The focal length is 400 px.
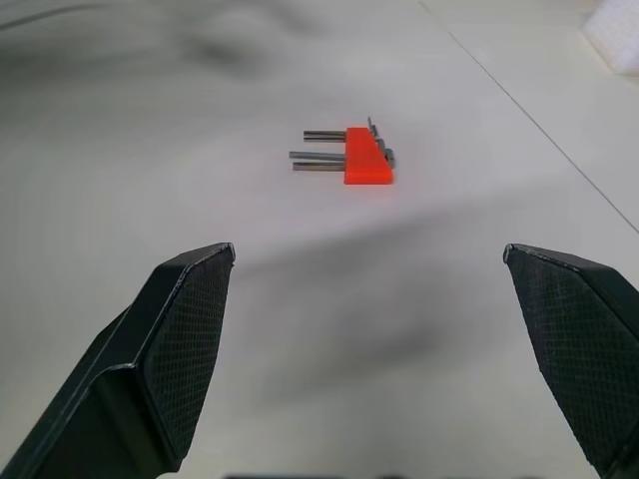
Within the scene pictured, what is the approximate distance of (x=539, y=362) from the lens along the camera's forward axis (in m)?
0.09

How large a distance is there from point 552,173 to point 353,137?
0.14m

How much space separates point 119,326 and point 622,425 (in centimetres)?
8.6

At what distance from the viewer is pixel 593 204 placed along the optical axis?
0.26m

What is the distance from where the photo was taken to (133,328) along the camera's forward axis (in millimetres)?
65

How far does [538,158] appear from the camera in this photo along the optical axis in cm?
28.4

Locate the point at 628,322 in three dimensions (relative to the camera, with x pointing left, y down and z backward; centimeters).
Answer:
(-5.1, 1.4, -6.3)

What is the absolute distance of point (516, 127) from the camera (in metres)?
0.30

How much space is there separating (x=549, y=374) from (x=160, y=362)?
8.0 cm

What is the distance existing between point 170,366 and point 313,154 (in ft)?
0.66

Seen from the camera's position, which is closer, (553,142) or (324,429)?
(324,429)

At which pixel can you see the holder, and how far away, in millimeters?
(366, 158), 250 millimeters

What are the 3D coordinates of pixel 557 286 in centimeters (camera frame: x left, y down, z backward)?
(-5.0, 1.0, -8.1)

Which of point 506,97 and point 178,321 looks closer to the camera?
point 178,321

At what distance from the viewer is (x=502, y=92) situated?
1.084 ft

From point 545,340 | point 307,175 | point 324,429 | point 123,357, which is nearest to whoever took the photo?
point 123,357

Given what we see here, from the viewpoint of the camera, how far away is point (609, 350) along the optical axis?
6.6 cm

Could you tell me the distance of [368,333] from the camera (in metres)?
0.17
